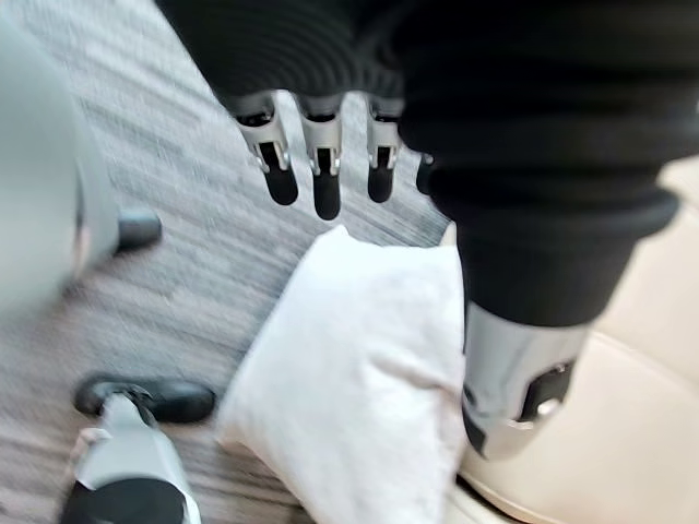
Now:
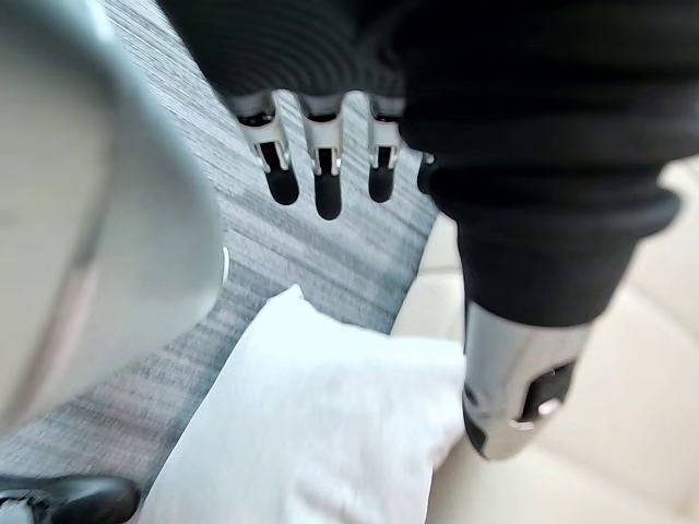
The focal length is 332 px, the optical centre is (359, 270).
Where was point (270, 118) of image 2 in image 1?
on the gripper
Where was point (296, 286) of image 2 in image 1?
[341, 226]
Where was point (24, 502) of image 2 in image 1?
[123, 402]
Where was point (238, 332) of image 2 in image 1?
[292, 266]
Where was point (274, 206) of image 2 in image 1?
hidden
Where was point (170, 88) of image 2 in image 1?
hidden
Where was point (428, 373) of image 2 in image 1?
hidden
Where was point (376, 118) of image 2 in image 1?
on the gripper
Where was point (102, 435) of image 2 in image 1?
[185, 348]
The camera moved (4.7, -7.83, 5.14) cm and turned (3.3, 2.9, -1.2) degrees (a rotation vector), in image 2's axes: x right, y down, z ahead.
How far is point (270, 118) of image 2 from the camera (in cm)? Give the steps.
Match in image 1: it moves with the camera, so can't triangulate
Depth by eye ~ 12.6 cm
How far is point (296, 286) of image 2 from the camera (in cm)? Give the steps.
Match in image 1: (341, 226)
Lens distortion: small
Corrected for the turn = (341, 226) rotated by (-3.3, -2.9, 1.2) degrees = (325, 245)
Shift in y = 245 - 286 = -41 px
Pixels from centre = 245 - 270 = -25 px
Depth = (focal length * move down - pixels from centre * move ahead) / shift = (332 * (-7.83) - (-25) * 5.14) / (-41) = (-2599.56 - (-128.5)) / (-41) = -2471.06 / (-41) = 60.3 cm
